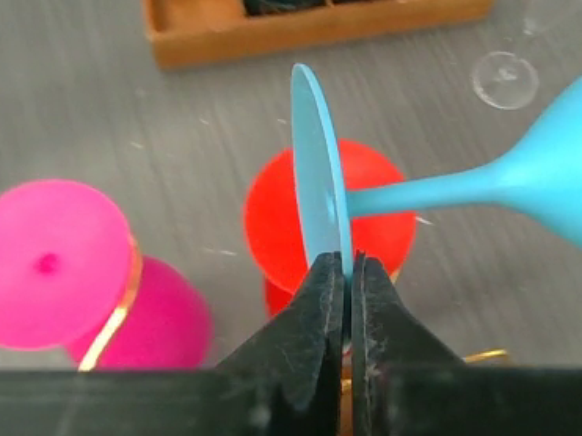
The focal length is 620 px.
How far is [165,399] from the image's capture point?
0.035 meters

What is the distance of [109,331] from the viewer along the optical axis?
27.6 centimetres

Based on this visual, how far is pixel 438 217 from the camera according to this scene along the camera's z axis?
0.559 metres

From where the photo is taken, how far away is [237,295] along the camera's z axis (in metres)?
0.536

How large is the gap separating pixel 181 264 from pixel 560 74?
1.391 feet

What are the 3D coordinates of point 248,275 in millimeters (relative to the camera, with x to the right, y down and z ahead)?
(-35, 49, 542)

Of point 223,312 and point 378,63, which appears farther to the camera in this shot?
point 378,63

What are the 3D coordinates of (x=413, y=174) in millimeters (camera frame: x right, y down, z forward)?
(116, -41, 574)

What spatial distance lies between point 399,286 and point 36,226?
33.1 cm

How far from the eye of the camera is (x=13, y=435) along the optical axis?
3.5 centimetres

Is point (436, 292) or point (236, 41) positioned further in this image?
point (236, 41)

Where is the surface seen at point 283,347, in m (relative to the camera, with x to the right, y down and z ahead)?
(-0.001, 0.019, 0.090)

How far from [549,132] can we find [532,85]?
1.605 ft

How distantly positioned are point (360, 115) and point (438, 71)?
0.098 m

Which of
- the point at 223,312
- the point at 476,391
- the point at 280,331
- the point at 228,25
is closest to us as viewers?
the point at 476,391

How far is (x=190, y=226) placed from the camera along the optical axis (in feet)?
1.831

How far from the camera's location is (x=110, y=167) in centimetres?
57.8

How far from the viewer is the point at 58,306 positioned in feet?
0.891

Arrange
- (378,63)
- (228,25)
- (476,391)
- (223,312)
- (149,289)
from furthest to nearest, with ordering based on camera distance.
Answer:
(378,63) → (228,25) → (223,312) → (149,289) → (476,391)

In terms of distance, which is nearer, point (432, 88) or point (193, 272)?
point (193, 272)

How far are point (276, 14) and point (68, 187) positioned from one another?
0.348 metres

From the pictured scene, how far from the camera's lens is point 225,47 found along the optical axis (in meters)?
0.598

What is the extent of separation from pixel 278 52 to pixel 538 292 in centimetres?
34.1
